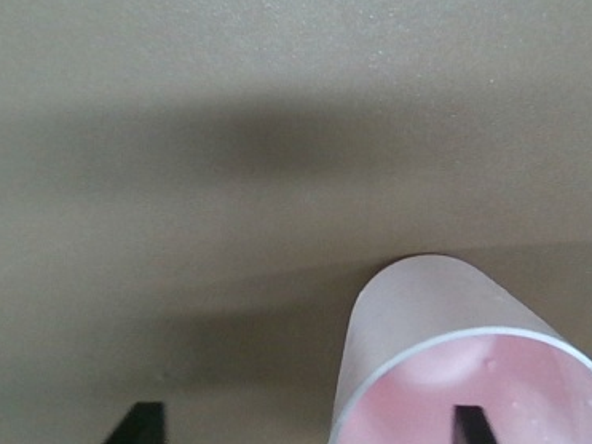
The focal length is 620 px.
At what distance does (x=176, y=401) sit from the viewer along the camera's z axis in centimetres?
23.9

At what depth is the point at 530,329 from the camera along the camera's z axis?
0.14 meters

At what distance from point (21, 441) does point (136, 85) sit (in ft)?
0.47

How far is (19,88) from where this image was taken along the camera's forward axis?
20.8 cm

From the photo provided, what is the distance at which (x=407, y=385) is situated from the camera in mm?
230

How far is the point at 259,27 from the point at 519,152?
0.10 metres

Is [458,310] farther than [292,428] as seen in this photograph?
No

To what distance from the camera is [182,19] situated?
200 mm

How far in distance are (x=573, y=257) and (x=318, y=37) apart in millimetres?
121

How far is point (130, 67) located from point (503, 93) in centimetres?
12.5

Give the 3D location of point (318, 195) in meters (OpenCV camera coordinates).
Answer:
(0.008, -0.009, 0.215)

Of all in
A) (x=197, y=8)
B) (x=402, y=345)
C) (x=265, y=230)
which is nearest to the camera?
(x=402, y=345)

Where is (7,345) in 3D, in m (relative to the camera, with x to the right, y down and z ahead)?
(-0.104, 0.045, 0.234)

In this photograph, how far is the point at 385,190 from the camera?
214mm

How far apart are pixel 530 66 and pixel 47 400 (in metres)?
0.21

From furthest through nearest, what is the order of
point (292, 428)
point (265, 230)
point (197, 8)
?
point (292, 428), point (265, 230), point (197, 8)

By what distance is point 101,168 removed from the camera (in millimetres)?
215

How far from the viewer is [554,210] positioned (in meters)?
0.21

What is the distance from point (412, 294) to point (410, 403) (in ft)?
0.21

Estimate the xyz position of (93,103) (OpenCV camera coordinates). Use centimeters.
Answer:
(-6.7, -3.9, 20.9)

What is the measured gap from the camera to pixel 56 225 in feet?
0.72

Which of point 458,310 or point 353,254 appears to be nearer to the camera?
point 458,310
